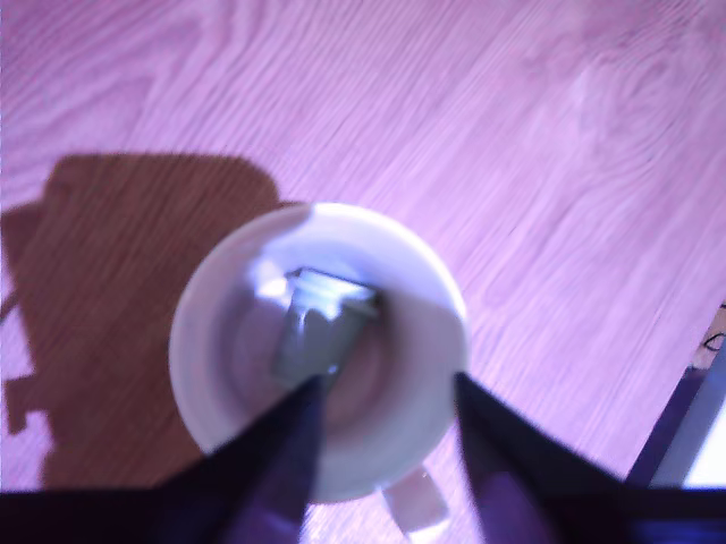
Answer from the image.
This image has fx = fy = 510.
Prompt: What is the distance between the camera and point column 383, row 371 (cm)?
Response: Point column 383, row 371 sits about 20 cm away.

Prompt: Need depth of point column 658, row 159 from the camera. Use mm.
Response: It's 270 mm away.

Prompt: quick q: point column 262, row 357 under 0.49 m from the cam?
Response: Yes

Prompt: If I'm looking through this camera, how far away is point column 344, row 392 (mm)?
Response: Estimated at 210 mm.

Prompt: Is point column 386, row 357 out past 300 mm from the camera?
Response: No

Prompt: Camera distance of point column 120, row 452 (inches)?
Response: It's 8 in away.

